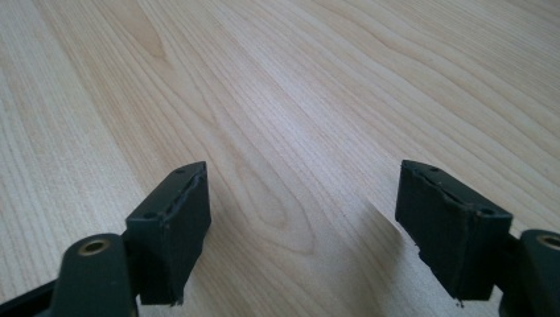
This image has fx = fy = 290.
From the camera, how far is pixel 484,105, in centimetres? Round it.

14 centimetres

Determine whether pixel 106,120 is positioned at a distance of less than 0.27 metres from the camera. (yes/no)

Yes

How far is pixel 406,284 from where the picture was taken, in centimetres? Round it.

10 centimetres

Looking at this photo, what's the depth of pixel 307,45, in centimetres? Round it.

16 centimetres

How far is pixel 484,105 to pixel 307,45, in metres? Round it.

0.10 metres

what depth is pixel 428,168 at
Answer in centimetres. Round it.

8 centimetres

